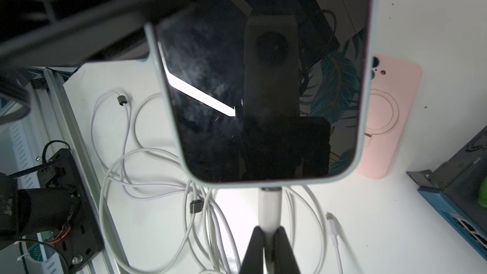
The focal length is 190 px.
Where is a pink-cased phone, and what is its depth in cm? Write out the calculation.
Location: (398, 75)
Endpoints: (379, 178), (398, 58)
Size in the image = √((398 − 379)² + (178 − 58)²) = 121 px
Real size ≈ 15.2 cm
Depth = focal length × real size / size in the image = 190 × 15.2 / 121 = 23.9 cm
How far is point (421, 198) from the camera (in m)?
0.227
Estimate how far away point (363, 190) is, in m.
0.243
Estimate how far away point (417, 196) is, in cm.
22.9
